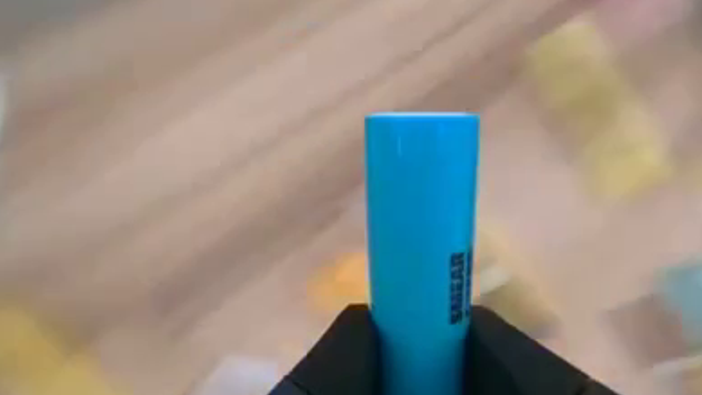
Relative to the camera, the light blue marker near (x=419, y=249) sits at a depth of 0.09 m.
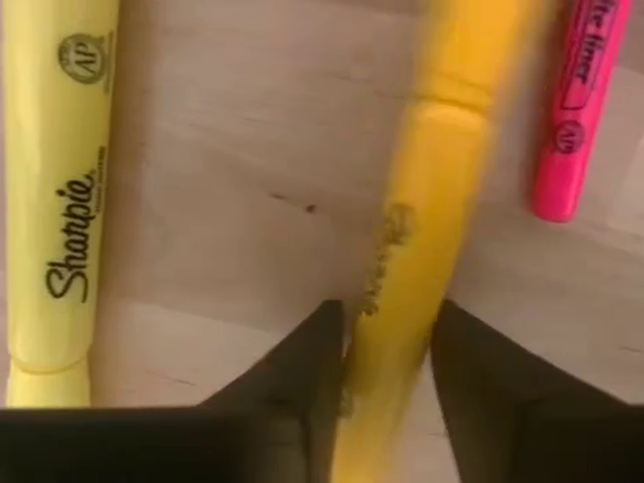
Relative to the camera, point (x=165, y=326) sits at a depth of 0.11 m.
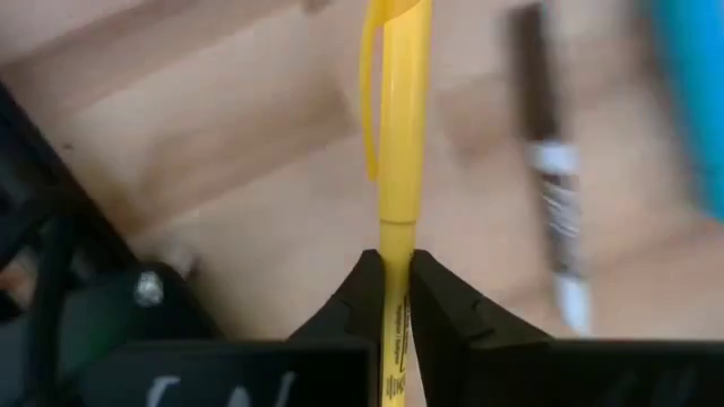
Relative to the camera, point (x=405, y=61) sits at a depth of 0.08 m.
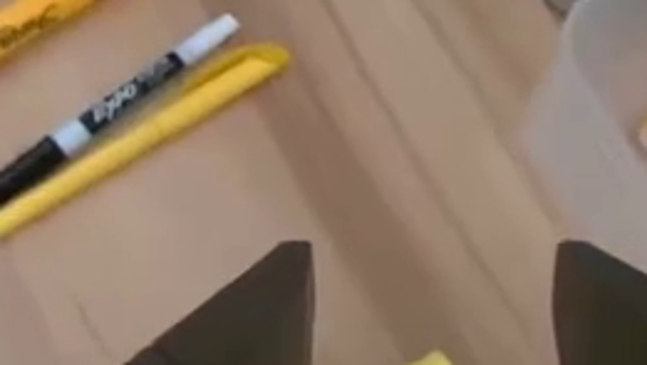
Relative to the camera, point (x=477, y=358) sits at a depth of 0.32 m.
